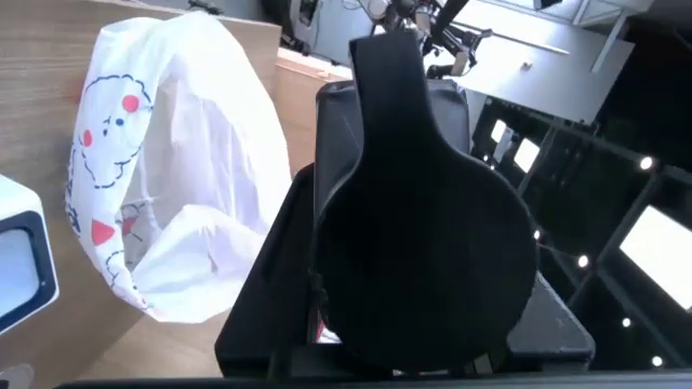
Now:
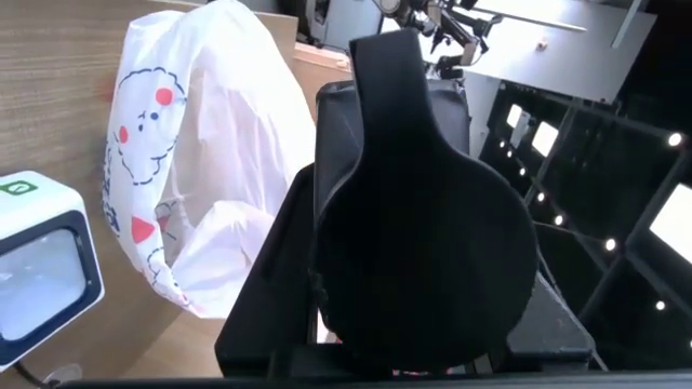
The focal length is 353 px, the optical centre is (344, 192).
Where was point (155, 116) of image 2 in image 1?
[120, 122]
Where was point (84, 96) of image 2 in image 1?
[51, 97]
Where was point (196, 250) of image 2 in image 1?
[161, 253]
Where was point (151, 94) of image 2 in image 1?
[118, 100]
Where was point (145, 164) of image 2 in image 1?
[108, 168]
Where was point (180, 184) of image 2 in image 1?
[149, 186]
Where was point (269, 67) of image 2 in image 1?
[240, 79]
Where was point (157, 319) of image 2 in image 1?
[117, 321]
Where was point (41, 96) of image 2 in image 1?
[4, 96]
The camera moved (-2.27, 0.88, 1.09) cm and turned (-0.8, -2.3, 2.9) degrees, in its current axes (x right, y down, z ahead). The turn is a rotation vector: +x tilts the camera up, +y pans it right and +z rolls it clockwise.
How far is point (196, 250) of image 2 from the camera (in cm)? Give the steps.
Match in image 1: (161, 253)
Lens distortion: small
Corrected for the turn = (161, 253) rotated by (0.8, 2.3, -2.9) degrees = (182, 255)
Parallax in x = 182 − 196 = -14 px
Pixels from centre = 182 − 344 = -162 px
Depth = (focal length × move right − pixels from centre × move ahead) ÷ parallax = (353 × (-2.27) − (-162) × 1.09) ÷ (-14) = (-801.31 − (-176.58)) ÷ (-14) = -624.73 ÷ (-14) = 44.6 cm
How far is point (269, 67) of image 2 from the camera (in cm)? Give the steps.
Match in image 1: (240, 79)
Lens distortion: small
Corrected for the turn = (240, 79) rotated by (0.8, 2.3, -2.9) degrees = (249, 80)
Parallax in x = 249 − 269 = -20 px
Pixels from centre = 249 − 344 = -95 px
Depth = (focal length × move right − pixels from centre × move ahead) ÷ parallax = (353 × (-2.27) − (-95) × 1.09) ÷ (-20) = (-801.31 − (-103.55)) ÷ (-20) = -697.76 ÷ (-20) = 34.9 cm
